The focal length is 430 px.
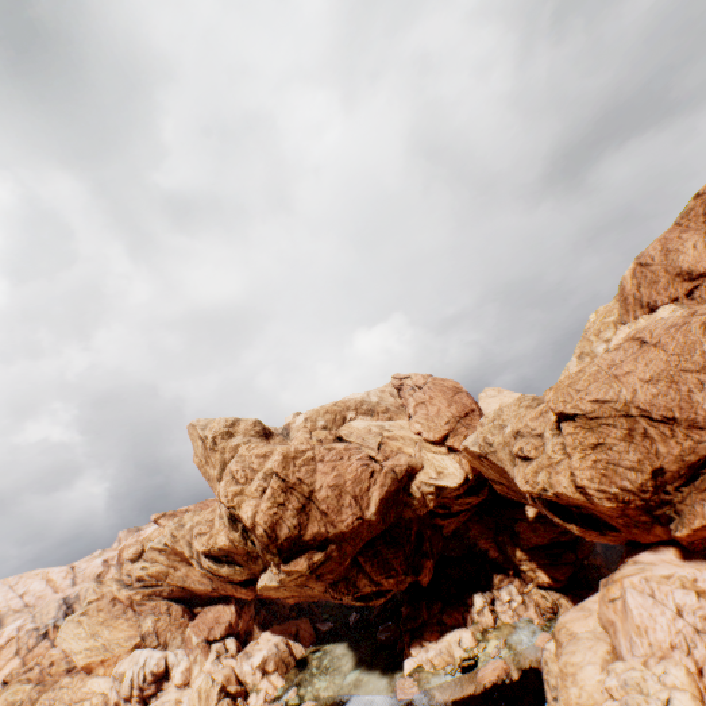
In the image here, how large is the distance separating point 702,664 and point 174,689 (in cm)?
7672

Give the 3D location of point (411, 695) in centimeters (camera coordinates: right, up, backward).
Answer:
(700, -4284, -5216)

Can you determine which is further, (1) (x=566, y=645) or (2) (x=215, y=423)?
(2) (x=215, y=423)

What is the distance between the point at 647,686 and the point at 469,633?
37537 millimetres

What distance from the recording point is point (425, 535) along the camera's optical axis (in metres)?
60.8

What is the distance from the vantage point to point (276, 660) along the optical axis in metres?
68.4

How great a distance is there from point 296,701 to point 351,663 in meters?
9.98

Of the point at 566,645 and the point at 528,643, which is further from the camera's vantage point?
the point at 528,643

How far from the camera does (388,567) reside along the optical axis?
57621 millimetres

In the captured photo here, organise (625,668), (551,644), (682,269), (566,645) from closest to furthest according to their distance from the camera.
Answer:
(625,668) → (566,645) → (551,644) → (682,269)

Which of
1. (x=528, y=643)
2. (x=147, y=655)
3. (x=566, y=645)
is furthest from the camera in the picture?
(x=147, y=655)

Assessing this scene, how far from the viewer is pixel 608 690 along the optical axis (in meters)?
26.8

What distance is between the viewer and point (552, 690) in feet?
113

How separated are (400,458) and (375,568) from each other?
15.2m

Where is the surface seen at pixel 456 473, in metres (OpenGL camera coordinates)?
(14.01, -16.94, -59.99)

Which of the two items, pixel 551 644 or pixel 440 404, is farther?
pixel 440 404

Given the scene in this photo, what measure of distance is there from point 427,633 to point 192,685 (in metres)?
39.4

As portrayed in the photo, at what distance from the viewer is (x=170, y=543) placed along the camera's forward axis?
7436 cm

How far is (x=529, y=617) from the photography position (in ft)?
202

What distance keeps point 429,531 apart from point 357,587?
1295 centimetres

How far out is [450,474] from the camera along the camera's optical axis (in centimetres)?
5990

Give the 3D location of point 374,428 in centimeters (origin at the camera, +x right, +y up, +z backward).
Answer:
(295, -1183, -6516)

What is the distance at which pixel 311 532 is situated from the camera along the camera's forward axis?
5044cm
